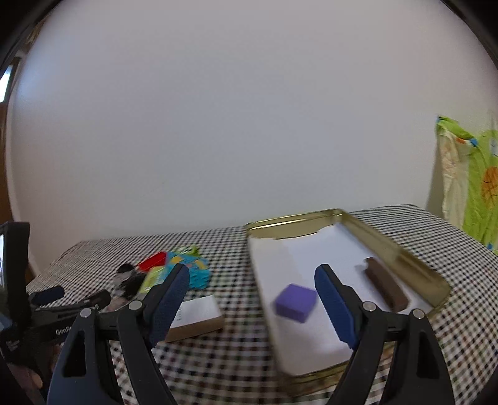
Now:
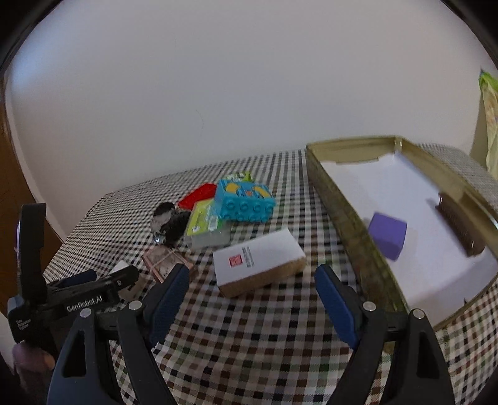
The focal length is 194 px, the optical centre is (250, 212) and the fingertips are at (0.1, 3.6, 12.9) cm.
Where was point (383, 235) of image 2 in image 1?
[292, 304]
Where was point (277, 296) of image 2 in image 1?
[200, 345]
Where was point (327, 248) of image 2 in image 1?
[247, 312]
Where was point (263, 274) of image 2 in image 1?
[190, 327]
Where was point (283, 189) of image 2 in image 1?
[224, 262]
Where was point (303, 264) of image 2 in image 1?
[222, 323]
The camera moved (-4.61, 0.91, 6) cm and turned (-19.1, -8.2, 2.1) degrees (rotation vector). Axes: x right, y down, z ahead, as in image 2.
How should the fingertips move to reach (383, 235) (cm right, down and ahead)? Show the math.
In image 1: (292, 304)
Lens distortion: too large to triangulate
Estimated depth ≈ 14.2 cm
Right of the camera ≈ 11.9 cm
Down from the camera ≈ 2.1 cm
Offset = (right, down, depth) − fingertips = (11.9, 2.1, 14.2) − (0.1, 3.6, 12.9) = (11.8, -1.5, 1.3) cm
Would the fingertips close on that exact spot? no
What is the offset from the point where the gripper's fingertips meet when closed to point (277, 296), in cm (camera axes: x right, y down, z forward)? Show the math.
In image 1: (200, 345)
Lens distortion: too large to triangulate
Estimated depth ≈ 15.7 cm
Right of the camera ≈ 2.4 cm
Down from the camera ≈ 7.3 cm
Offset = (right, down, depth) − fingertips = (2.4, 7.3, 15.7) − (0.1, 3.6, 12.9) = (2.3, 3.7, 2.8) cm
Would the fingertips close on that exact spot? no
